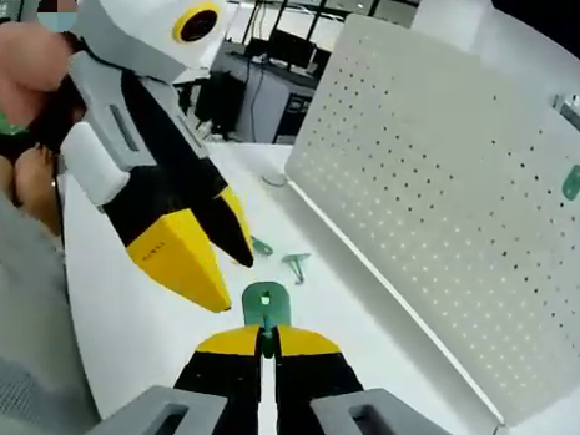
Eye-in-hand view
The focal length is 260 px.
In camera coordinates, the green hook assembly @ (265, 301) has a depth of 14 cm.
Looking at the mounting plate @ (464, 207) and point (126, 308), the one further back is the mounting plate @ (464, 207).
The extra depth of point (306, 25) over point (227, 129) is 125 cm.
The image puts point (292, 140) at a depth of 246 cm.
The camera is separated from point (438, 246) by 34 cm.
Point (386, 379) has a depth from the camera of 27 cm.
As the crow flies, the mounting plate @ (464, 207) to point (227, 129) is 255 cm.
Relative to the camera, point (50, 283) sits at a depth of 19 cm.
